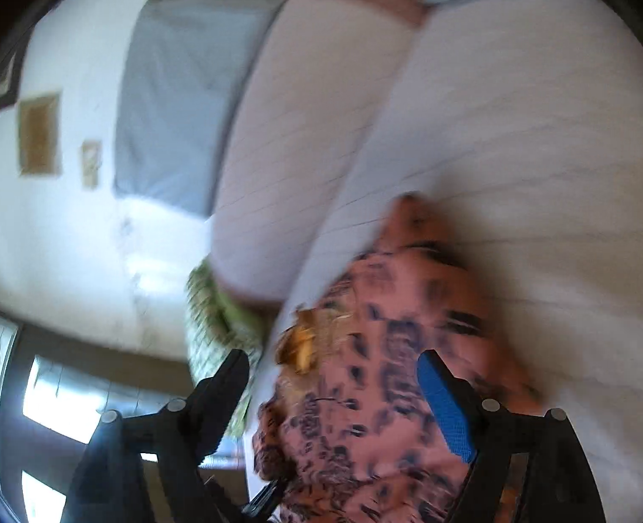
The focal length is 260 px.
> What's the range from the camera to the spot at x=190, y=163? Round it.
21 in
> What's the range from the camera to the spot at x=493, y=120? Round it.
6 in
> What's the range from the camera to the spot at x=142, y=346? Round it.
45 in
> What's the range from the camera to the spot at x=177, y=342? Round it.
48 in
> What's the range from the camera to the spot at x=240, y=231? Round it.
21 in
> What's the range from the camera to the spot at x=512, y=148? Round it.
5 in
